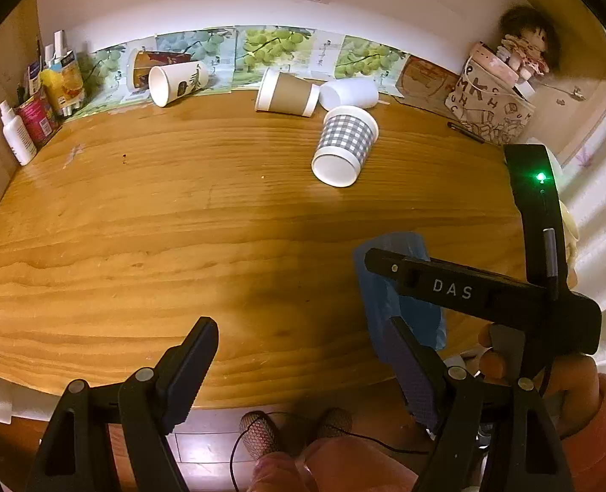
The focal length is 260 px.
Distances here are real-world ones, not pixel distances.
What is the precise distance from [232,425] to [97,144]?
0.87m

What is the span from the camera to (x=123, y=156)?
27.2cm

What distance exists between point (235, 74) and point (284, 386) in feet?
1.68

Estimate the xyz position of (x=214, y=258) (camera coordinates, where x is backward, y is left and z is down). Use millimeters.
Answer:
(-229, 81, 11)

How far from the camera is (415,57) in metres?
0.43

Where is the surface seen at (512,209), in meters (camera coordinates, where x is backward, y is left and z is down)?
(-0.379, -0.401, -0.072)

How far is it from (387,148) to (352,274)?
0.743ft

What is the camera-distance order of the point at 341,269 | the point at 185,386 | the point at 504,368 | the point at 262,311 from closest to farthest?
the point at 185,386, the point at 504,368, the point at 262,311, the point at 341,269

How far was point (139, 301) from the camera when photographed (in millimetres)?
195

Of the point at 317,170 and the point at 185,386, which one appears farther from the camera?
the point at 317,170

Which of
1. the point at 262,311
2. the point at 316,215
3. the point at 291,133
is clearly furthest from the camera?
the point at 291,133

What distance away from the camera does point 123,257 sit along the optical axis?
8.27 inches

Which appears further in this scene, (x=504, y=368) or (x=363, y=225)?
(x=363, y=225)

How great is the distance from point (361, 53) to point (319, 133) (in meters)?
0.27

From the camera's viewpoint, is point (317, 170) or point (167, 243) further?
point (317, 170)

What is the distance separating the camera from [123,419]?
47 mm

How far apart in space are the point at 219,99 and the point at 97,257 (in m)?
0.30

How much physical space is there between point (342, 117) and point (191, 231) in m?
0.21

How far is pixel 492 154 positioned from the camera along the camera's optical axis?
18.67 inches

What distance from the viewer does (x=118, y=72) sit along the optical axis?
13.26 inches

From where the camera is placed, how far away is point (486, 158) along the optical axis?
1.475 feet

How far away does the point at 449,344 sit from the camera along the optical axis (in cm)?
22.7

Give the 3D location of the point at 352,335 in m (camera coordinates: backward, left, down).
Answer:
(-0.217, -0.043, 0.078)
